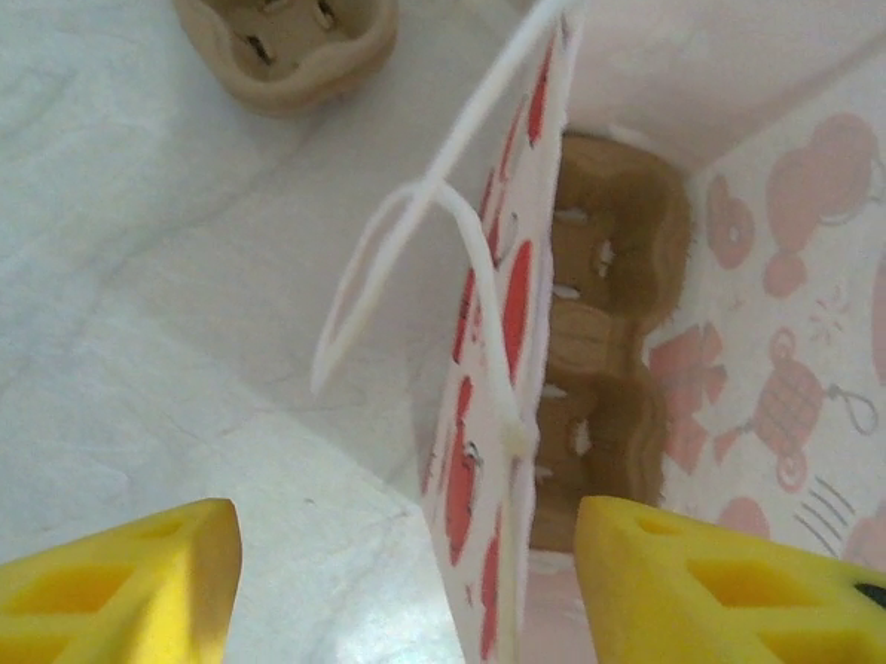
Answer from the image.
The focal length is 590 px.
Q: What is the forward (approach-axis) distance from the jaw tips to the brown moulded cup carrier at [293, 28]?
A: 31.1 centimetres
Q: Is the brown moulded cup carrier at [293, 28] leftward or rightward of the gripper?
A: Left
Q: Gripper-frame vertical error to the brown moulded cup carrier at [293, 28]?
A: Up 7.1 centimetres
